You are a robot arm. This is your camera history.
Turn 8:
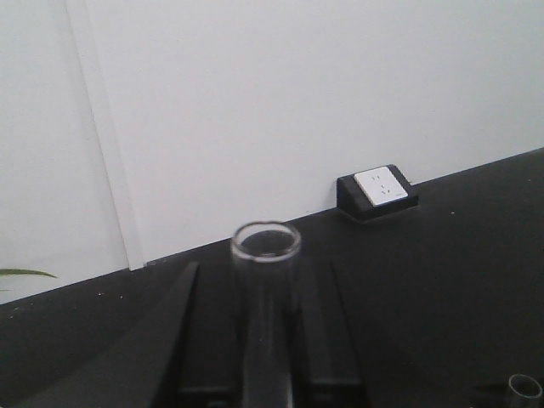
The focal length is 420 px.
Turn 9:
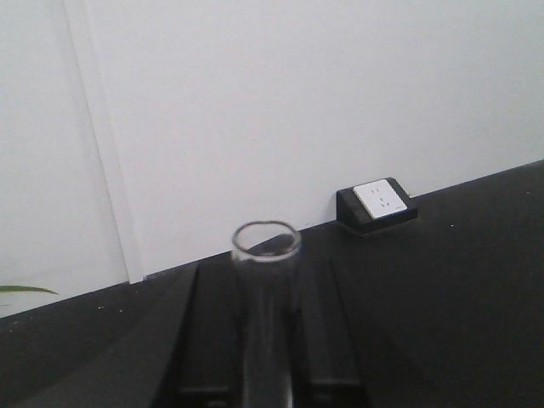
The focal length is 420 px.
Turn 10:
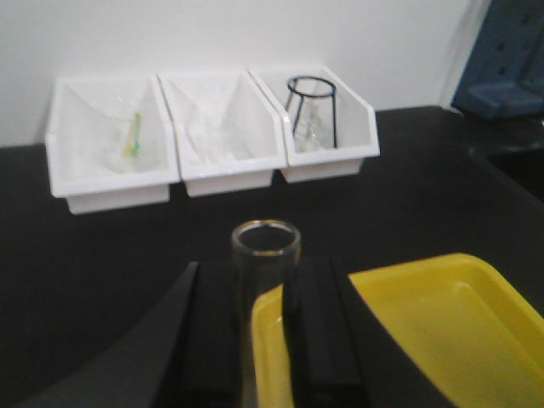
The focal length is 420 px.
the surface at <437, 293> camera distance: 51.4 centimeters
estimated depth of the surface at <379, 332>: 8.4 centimeters
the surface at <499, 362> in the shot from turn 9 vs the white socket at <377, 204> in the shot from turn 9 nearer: the surface at <499, 362> in the shot from turn 9
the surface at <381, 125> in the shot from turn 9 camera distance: 89.3 centimeters
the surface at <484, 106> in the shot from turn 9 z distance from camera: 100.6 centimeters
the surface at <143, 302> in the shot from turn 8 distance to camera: 65.4 centimeters
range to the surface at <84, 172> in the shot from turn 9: 66.8 centimeters
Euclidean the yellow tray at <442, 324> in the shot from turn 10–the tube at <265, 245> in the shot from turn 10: 44.2 centimeters
